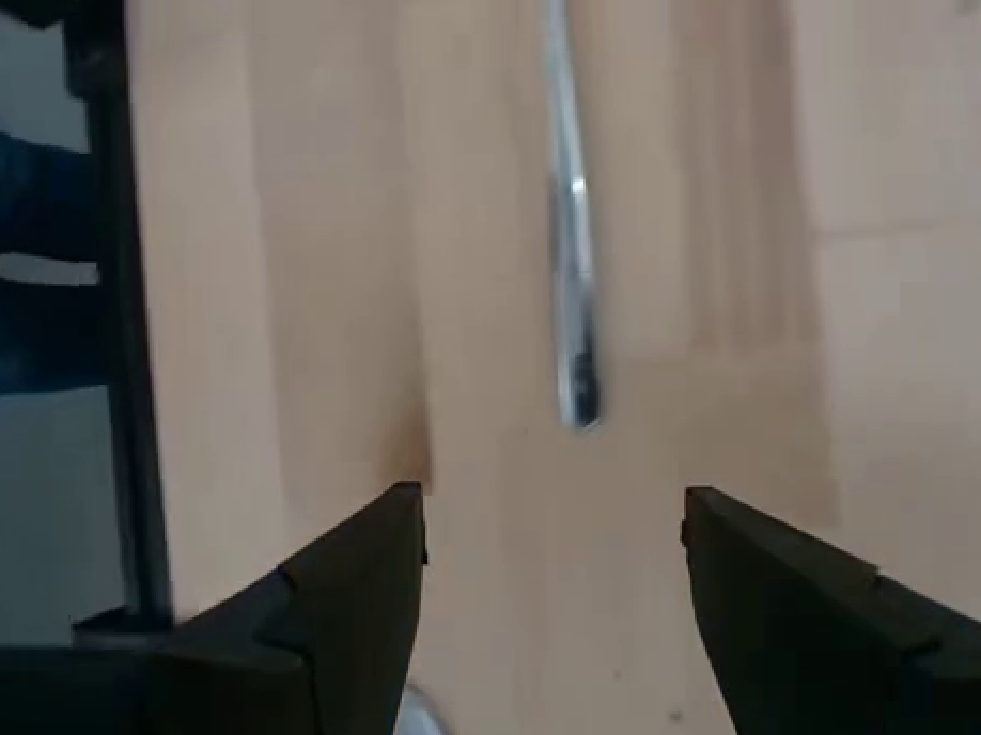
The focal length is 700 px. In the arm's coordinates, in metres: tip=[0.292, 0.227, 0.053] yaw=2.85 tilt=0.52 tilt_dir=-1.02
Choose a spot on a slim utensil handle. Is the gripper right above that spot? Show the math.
Slim utensil handle: pixel (569, 238)
Where the gripper would land: (633, 462)
Error right in the picture ≈ -0.015 m
Error up in the picture ≈ 0.053 m
Picture right, in the arm's axes = (cos(yaw), sin(yaw)) = (cos(2.85), sin(2.85)) = (-0.958, 0.287)
Picture up, in the arm's axes = (-sin(yaw), cos(yaw)) = (-0.287, -0.958)
Move = error right × picture right + error up × picture up = -0.015 × (-0.958, 0.287) + 0.053 × (-0.287, -0.958) = (-0.001, -0.055) m
Target = tip + move = (0.292, 0.227) + (-0.001, -0.055) = (0.291, 0.172) m
Length of the move = √((-0.001)² + (-0.055)²) = 0.055 m
Lined up (within 0.02 m)? 0.055 ≥ 0.02, so no
